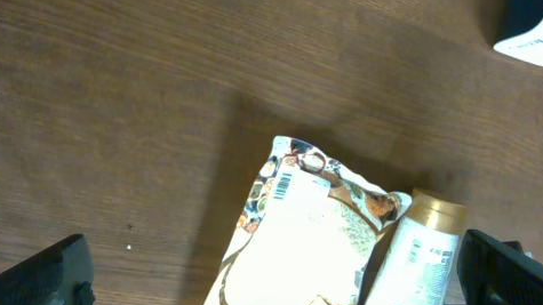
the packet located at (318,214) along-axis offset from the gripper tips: 0.17 m
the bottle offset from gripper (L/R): 0.12 m right
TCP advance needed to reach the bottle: 0.16 m
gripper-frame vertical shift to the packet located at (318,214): 0.13 m down
